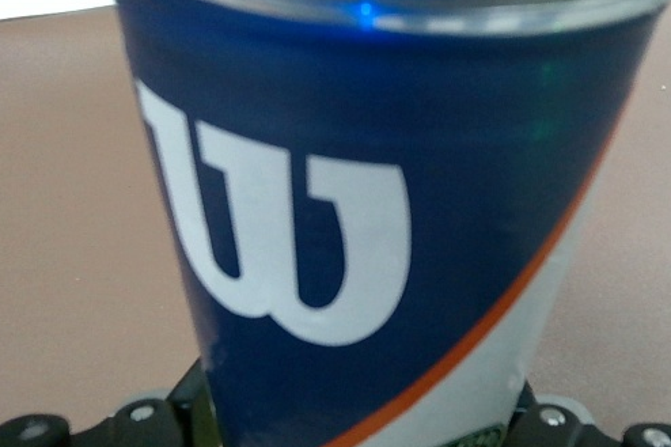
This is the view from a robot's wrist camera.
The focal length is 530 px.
<question>Along the hand's up/down axis, how far is the can at pixel (376, 201) from the gripper's pointing line? (in cm)</question>
<answer>6.8 up</answer>
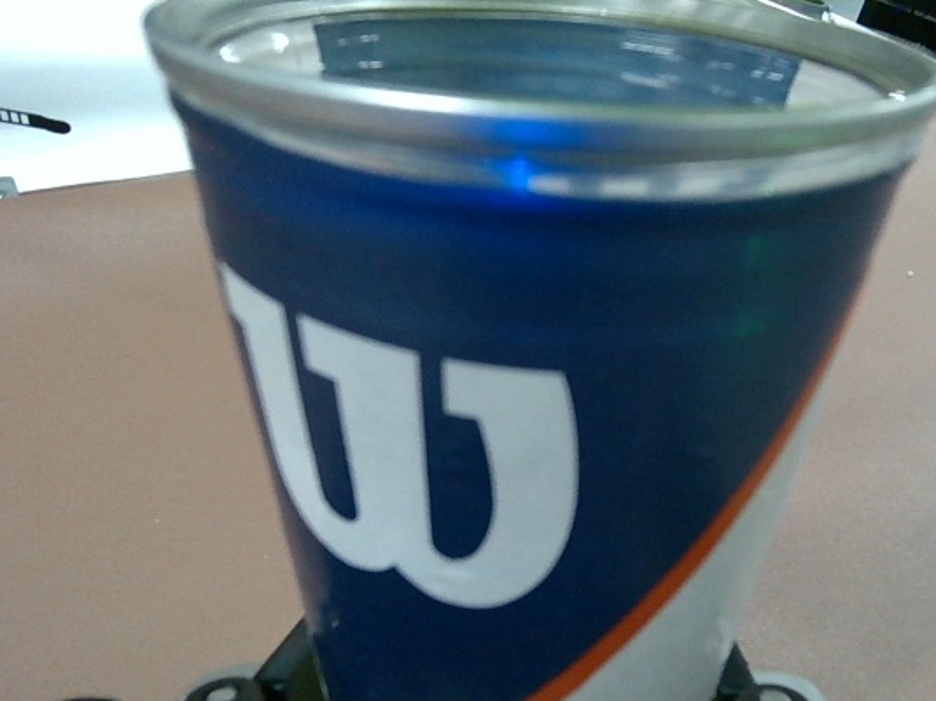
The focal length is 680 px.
<question>Along the hand's up/down axis, how far is the can at pixel (523, 402) from the gripper's pointing line? (in cm)</question>
<answer>6.9 up</answer>
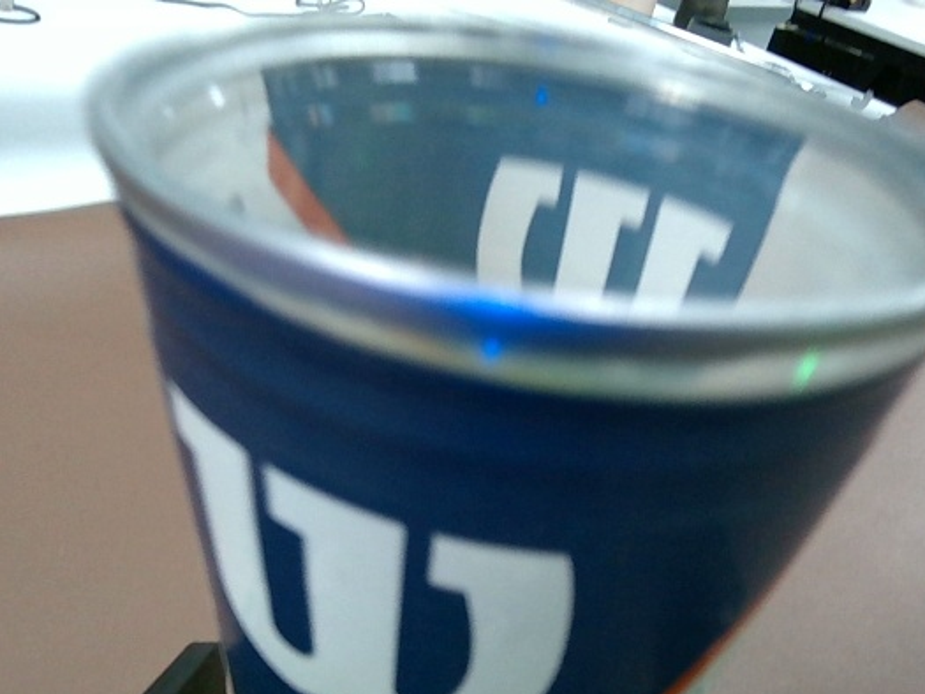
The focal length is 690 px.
<question>Along the hand's up/down axis, how far is the can at pixel (483, 531) from the gripper's pointing line? (in cm)</question>
<answer>5.5 up</answer>
